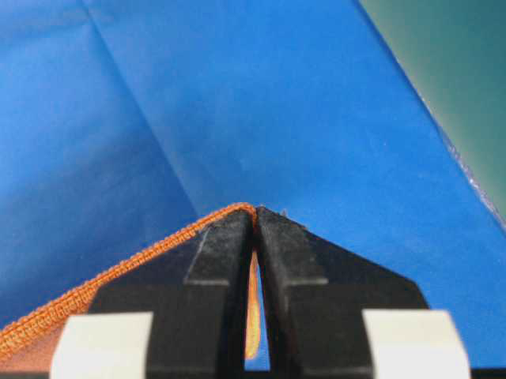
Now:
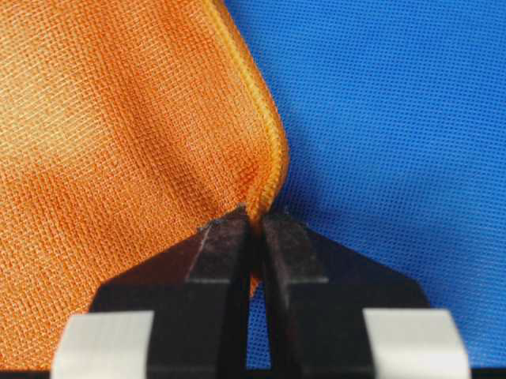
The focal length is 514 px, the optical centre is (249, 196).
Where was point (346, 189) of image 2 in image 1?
hidden
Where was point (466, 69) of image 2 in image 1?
hidden
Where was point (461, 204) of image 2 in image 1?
hidden
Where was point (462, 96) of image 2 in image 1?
hidden
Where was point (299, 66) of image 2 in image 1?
hidden
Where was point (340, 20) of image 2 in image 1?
hidden
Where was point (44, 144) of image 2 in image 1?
hidden
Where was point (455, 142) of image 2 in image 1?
hidden
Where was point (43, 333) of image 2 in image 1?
out of view
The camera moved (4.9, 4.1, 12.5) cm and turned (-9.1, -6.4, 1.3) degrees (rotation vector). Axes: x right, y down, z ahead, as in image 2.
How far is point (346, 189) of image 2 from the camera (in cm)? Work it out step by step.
Same point in image 1: hidden, so can't triangulate
Depth ≈ 17.0 cm
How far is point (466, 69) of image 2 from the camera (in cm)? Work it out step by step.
Same point in image 1: hidden, so can't triangulate
Depth ≈ 17.2 cm
